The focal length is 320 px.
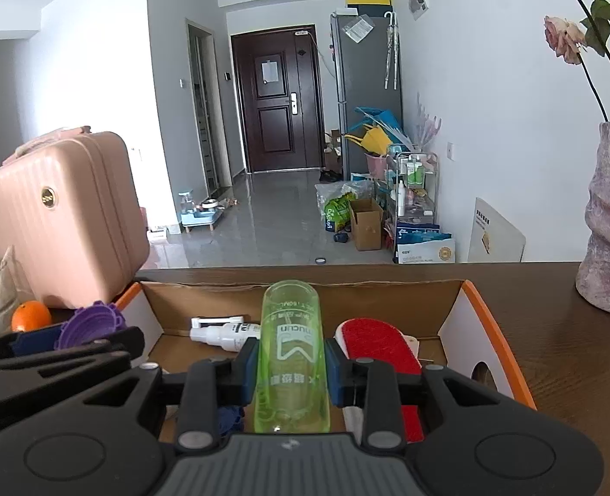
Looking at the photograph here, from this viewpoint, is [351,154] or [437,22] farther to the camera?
[351,154]

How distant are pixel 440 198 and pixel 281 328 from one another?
1.84 meters

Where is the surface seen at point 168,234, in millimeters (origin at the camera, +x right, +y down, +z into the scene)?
(-1253, -134, 2780)

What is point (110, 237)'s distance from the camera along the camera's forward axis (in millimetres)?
361

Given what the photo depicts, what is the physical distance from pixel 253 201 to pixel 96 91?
6.720 ft

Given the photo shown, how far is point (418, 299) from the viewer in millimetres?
283

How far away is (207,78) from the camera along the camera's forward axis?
11.192ft

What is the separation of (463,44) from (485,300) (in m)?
1.35

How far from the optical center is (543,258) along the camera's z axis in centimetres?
76.2

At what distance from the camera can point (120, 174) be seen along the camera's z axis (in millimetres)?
383

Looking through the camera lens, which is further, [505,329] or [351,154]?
[351,154]

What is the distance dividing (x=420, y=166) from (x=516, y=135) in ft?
2.57

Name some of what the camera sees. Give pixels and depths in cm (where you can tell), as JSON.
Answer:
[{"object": "white spray bottle", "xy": [222, 334], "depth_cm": 29.7}, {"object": "clear green bottle", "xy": [291, 355]}, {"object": "red brush", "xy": [381, 347], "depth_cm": 20.6}]

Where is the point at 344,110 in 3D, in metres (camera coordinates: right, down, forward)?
(0.353, -1.200, 2.622)

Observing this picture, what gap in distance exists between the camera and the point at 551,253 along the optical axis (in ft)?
2.36

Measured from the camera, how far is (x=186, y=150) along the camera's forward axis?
2884 mm

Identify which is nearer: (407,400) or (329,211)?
(407,400)

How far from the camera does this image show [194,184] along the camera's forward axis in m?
3.09
